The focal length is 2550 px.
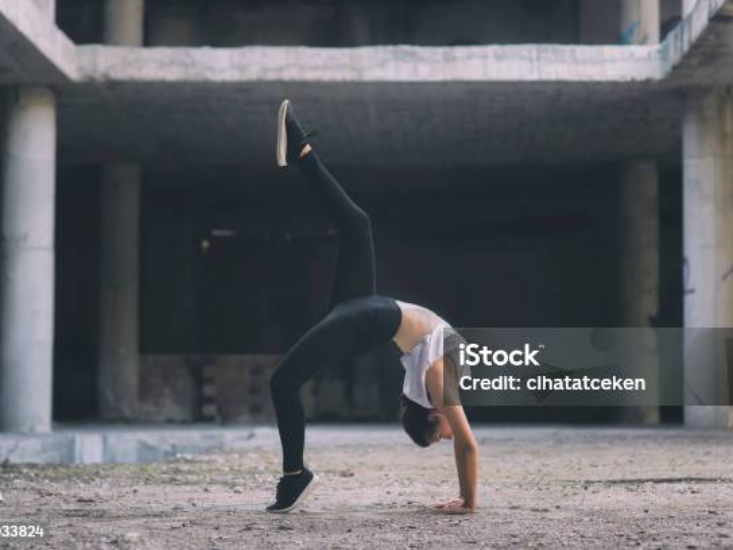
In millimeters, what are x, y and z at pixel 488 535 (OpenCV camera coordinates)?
(539, 1153, 11263)

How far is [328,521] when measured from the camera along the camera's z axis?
12.3m

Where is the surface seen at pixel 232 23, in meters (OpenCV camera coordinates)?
(-2.22, -4.15, 42.12)

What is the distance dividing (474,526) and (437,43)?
31.3 m

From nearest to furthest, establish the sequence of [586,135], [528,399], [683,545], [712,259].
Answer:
1. [683,545]
2. [712,259]
3. [586,135]
4. [528,399]

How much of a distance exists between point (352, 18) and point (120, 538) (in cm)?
3196

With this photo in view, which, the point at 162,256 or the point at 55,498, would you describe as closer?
the point at 55,498

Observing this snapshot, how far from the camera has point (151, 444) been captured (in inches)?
1129

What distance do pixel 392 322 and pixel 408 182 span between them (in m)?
34.4

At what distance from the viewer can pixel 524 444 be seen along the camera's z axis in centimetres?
2655

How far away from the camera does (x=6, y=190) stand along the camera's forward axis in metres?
29.6

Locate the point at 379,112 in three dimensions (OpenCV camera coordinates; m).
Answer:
(0.16, -2.06, 32.25)

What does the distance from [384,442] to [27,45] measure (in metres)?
5.73

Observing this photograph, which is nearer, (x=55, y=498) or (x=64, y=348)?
(x=55, y=498)

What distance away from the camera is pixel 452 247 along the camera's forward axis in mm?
50745

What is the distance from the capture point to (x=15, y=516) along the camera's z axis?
13218 millimetres

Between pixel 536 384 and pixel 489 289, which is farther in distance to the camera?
pixel 489 289

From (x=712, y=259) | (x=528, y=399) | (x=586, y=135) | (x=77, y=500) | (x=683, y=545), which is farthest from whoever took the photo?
(x=528, y=399)

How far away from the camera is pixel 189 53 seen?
28827mm

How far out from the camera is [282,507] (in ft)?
41.9

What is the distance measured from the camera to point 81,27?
137ft

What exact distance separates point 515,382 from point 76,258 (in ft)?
36.5

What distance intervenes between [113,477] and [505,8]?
24629mm
